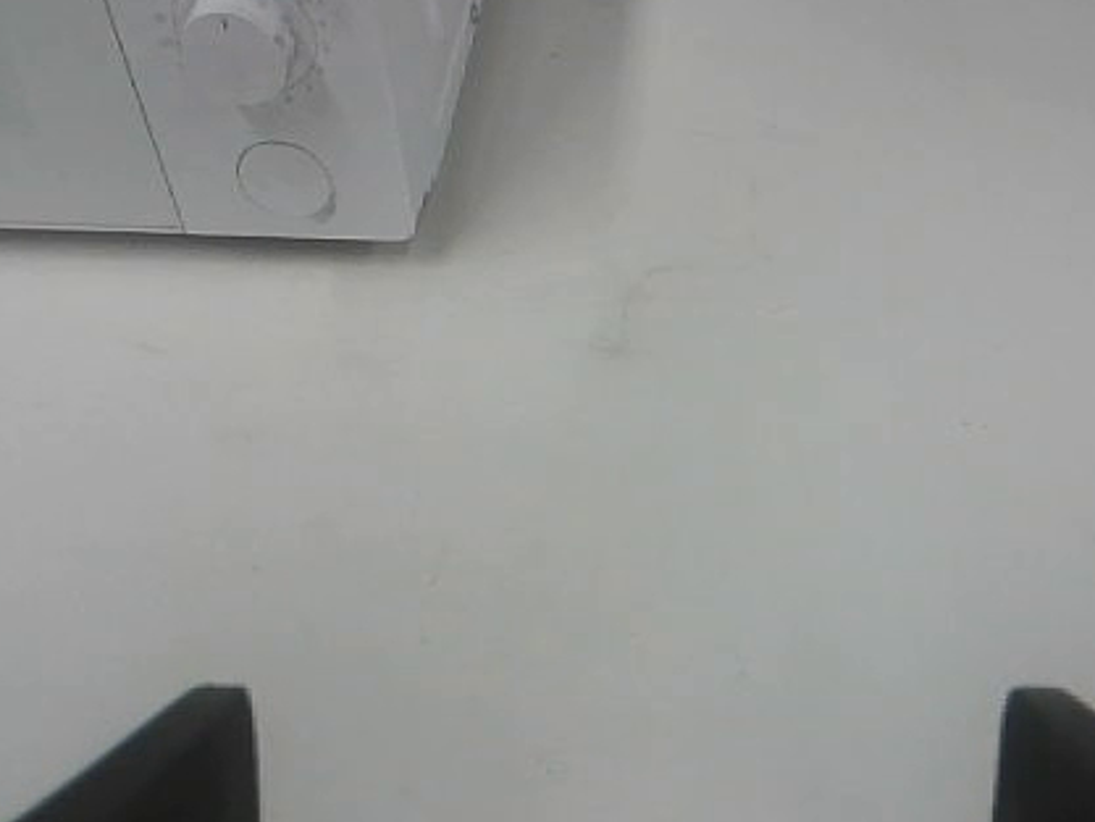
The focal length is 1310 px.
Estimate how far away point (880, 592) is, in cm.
43.1
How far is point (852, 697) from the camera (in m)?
0.41
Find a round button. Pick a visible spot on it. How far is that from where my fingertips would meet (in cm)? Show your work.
Where the fingertips would meet: at (632, 774), depth ≈ 12.0 cm
Round button: at (282, 177), depth ≈ 50.8 cm
Forward = object depth - fingertip depth = 50.8 - 12.0 = 38.8 cm
Right of the fingertips ≈ -13.5 cm
Down from the fingertips ≈ -13.1 cm
Straight-line distance = sqrt(forward^2 + right^2 + down^2) = sqrt(38.8^2 + (-13.5)^2 + (-13.1)^2) = 43.1 cm
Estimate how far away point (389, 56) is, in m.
0.47
